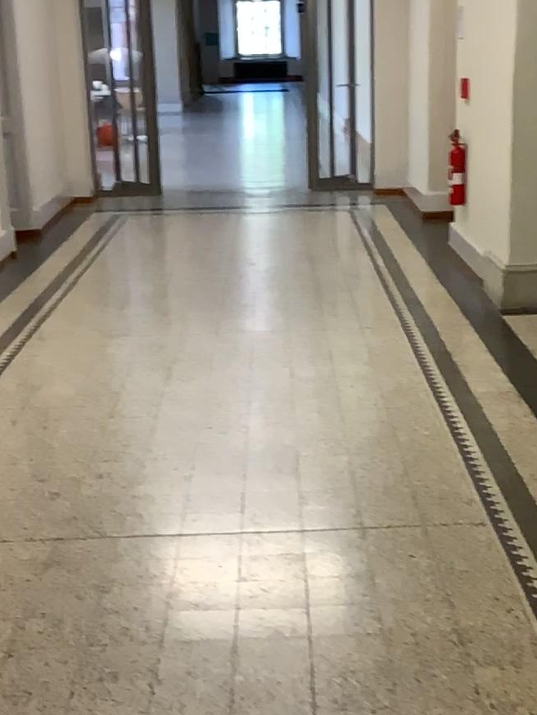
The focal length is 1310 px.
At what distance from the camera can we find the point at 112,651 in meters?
3.44

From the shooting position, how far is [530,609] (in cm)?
359

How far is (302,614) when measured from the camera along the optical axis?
3631mm

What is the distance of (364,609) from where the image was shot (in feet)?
12.0
